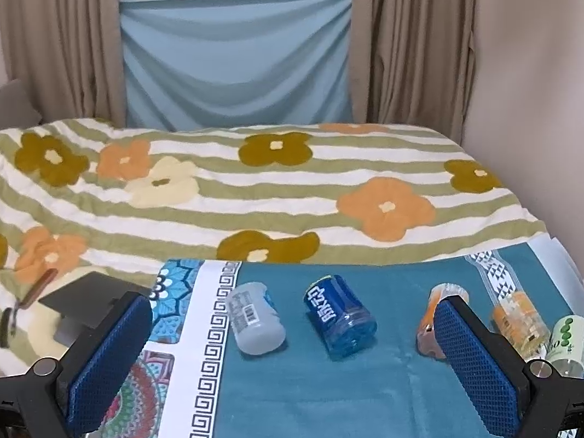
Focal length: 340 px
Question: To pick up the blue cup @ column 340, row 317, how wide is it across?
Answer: About 64 mm

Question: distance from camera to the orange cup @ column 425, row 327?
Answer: About 362 mm

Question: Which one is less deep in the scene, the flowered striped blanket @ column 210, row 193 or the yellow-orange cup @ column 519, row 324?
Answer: The yellow-orange cup

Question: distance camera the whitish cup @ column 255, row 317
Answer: About 368 mm

